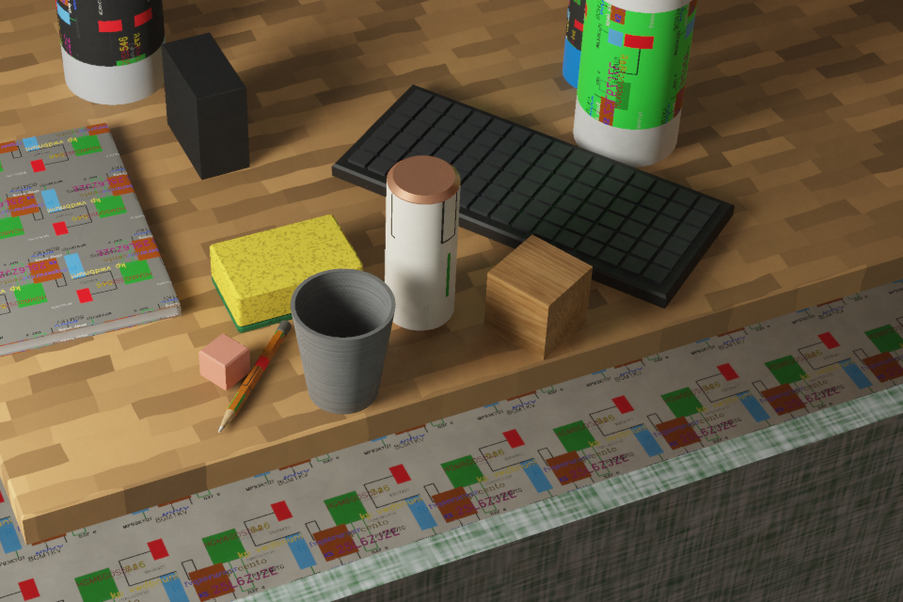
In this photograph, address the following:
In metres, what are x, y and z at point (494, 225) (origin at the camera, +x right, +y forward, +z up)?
(0.034, 1.563, 0.060)

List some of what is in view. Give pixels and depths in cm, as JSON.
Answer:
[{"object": "sponge", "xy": [276, 268], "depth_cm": 148.2}, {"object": "pencil", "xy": [256, 372], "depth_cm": 144.2}]

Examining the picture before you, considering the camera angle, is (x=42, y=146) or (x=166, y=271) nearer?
(x=166, y=271)

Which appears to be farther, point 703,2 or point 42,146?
point 703,2

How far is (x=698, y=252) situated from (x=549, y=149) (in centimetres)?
16.4

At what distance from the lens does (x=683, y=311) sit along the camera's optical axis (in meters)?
1.519

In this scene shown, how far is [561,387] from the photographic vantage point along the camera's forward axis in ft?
9.135

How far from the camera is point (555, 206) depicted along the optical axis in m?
1.583

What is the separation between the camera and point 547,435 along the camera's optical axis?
8.907ft

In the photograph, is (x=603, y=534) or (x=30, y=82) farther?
(x=30, y=82)

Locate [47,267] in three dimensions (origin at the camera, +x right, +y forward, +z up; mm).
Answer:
(-309, 1512, 25)

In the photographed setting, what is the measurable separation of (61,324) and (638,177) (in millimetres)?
477

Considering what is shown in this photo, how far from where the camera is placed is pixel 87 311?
147.8 centimetres

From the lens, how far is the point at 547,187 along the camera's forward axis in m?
1.598

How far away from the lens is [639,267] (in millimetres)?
1528

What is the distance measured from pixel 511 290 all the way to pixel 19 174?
0.425 metres

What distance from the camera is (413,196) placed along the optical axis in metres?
1.401

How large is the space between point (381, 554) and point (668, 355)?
5.964 ft
